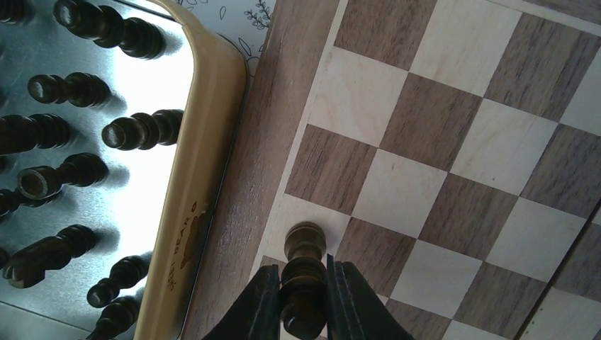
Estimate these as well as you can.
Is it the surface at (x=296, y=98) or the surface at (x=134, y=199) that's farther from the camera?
surface at (x=134, y=199)
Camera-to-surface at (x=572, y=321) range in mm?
131
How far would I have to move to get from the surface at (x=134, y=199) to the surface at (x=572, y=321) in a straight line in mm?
212
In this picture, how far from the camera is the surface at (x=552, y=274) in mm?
127
